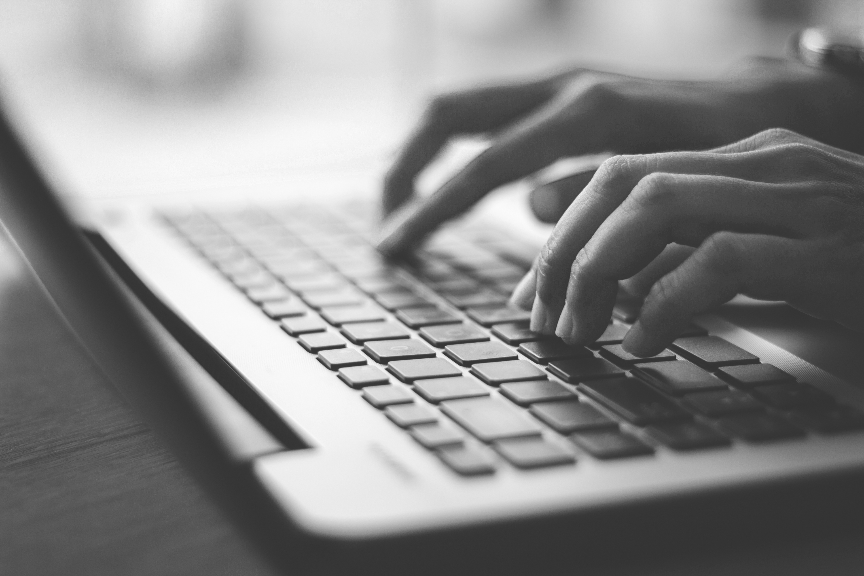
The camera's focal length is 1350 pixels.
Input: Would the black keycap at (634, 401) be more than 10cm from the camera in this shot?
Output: Yes.
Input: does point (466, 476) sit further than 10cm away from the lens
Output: Yes.
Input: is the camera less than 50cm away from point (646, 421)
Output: Yes.
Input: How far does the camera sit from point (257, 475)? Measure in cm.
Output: Approx. 23.4cm.
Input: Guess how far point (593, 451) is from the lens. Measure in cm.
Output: Approx. 24.6cm.
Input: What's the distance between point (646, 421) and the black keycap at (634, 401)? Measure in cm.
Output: Approx. 1.1cm.
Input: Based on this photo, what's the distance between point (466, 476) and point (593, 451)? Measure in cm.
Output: Approx. 2.5cm.
